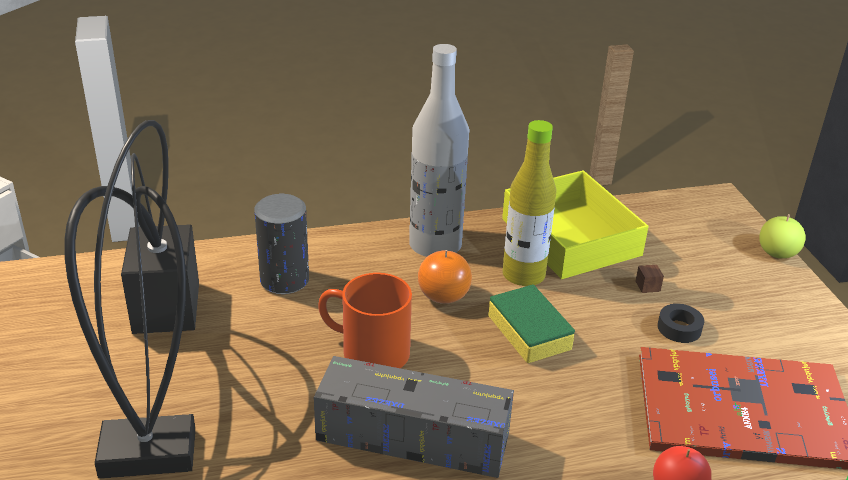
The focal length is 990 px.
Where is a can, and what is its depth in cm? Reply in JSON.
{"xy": [282, 243], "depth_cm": 126.0}
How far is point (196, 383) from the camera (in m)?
1.170
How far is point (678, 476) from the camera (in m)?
1.015
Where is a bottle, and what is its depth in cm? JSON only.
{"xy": [531, 211], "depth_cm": 127.4}
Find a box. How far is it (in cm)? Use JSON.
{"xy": [413, 415], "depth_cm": 104.3}
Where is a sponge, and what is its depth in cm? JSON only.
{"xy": [531, 323], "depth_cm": 122.8}
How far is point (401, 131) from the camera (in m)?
3.602
